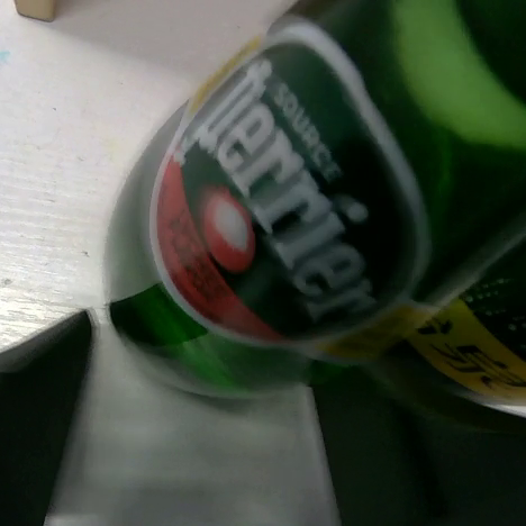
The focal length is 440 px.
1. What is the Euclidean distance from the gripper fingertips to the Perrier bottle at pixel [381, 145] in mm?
98 mm
